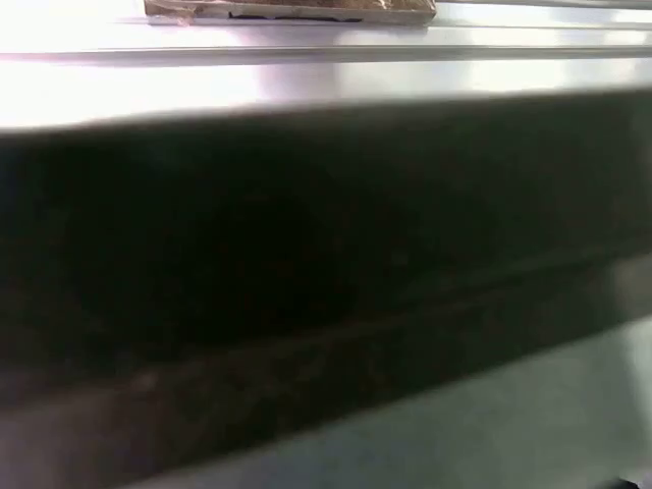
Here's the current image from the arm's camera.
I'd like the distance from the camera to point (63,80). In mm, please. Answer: 175 mm from the camera.
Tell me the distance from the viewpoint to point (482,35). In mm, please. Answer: I'd estimate 251 mm.
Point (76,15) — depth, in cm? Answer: Looks like 18.4 cm.
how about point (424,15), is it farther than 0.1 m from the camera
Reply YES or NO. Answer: YES.
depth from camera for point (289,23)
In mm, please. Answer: 216 mm or so.
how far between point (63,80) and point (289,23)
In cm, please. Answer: Just about 11.4 cm.
